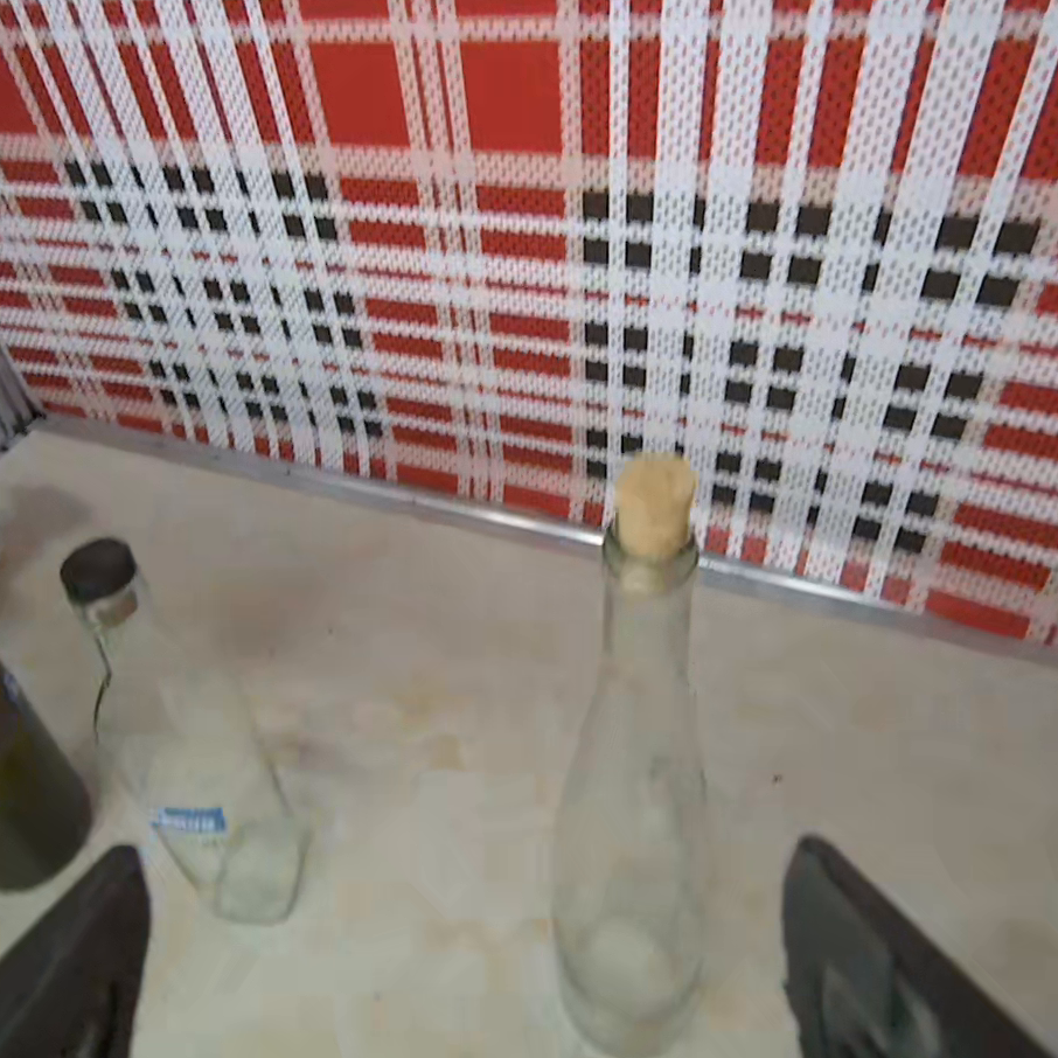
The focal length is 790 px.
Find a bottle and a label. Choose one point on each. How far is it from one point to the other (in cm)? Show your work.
Bottle: pixel (630, 819), depth ≈ 30.2 cm
Label: pixel (179, 819), depth ≈ 39.9 cm
Offset across the image ≈ 21.2 cm
Depth offset = 39.9 - 30.2 = 9.7 cm
Distance = √(offset across the image² + depth offset²) = √(21.2² + 9.7²) = 23.3 cm
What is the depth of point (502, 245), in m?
0.597
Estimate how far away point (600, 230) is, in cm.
55.7
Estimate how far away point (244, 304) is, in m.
0.737
